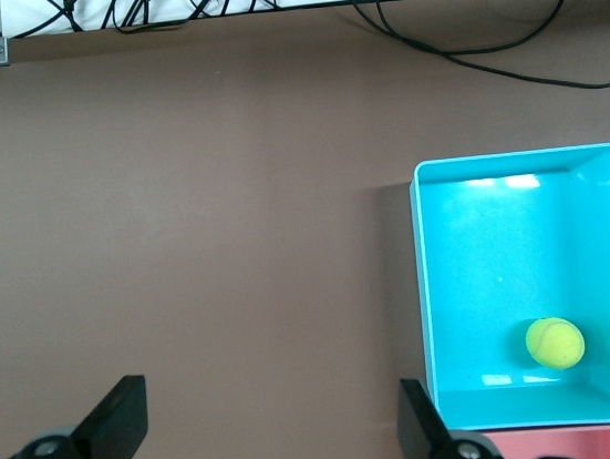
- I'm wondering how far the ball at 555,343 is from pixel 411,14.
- 48.4cm
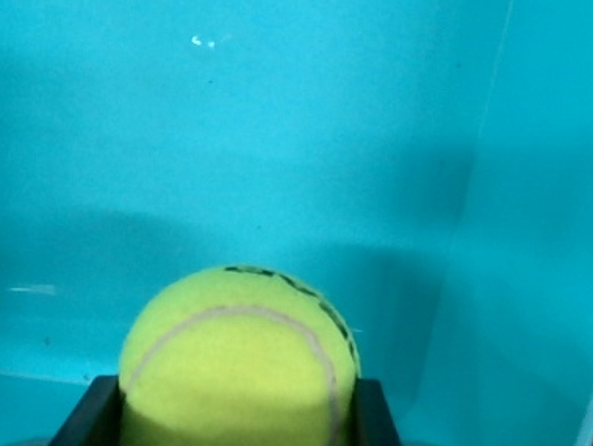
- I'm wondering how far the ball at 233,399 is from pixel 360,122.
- 12.5cm
